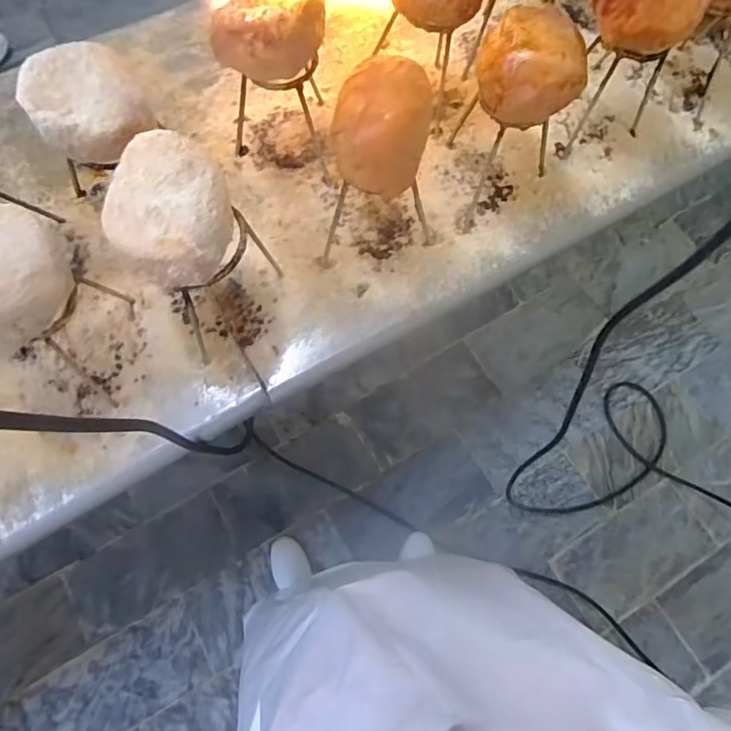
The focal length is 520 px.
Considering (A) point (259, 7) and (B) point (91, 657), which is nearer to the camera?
(A) point (259, 7)

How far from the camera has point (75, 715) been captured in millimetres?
1264

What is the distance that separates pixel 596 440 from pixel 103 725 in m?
1.474

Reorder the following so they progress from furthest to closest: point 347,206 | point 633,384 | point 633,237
point 633,237 → point 633,384 → point 347,206

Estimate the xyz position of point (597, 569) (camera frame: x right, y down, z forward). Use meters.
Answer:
(0.603, 0.531, 1.341)

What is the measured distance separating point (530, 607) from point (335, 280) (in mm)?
492

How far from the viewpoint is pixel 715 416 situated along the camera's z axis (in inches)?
59.46

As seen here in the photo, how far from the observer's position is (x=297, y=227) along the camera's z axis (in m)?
0.749

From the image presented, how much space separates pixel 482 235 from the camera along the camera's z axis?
0.751m

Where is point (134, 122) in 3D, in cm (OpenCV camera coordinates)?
(-25.9, -27.3, 57.9)

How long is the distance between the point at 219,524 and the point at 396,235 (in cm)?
97.6

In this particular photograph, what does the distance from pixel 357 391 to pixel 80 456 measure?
0.927m

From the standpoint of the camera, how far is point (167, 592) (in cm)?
133.5

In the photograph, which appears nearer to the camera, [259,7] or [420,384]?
[259,7]

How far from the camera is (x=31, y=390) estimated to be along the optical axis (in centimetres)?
66.1

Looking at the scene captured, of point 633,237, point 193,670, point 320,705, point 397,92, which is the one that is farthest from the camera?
point 633,237

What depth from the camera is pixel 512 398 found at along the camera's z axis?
1.555m

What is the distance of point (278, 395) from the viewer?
0.687m

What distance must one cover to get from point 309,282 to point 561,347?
1116 mm

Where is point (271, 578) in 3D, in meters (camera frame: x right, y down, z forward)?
(-0.241, 0.548, 1.328)

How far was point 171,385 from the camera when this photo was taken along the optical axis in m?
0.674

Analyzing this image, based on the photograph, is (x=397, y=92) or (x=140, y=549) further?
(x=140, y=549)

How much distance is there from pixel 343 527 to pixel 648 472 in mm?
868
